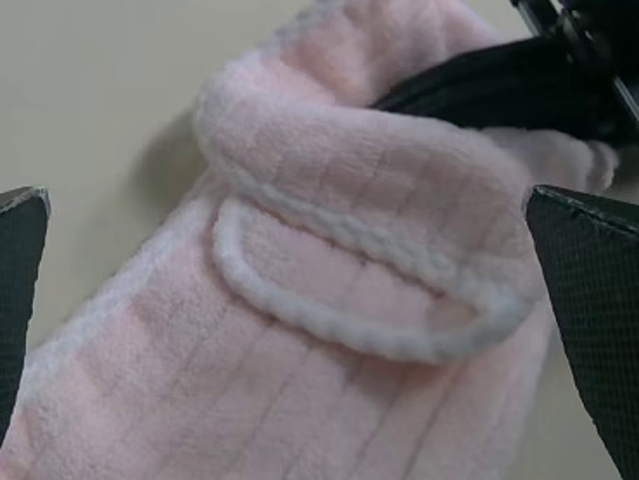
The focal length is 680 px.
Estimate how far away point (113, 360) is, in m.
0.19
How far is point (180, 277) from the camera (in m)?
0.21
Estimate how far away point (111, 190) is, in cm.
23.9
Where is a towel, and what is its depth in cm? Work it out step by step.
Pixel: (299, 380)
Opposite edges: (148, 244), (536, 379)
Size in the image = √((536 - 148)² + (379 - 244)²) = 411 px
Actual size ≈ 11.7 cm
Distance from the camera = focal length · actual size / size in the image = 680 · 11.7 / 411 = 19.4 cm
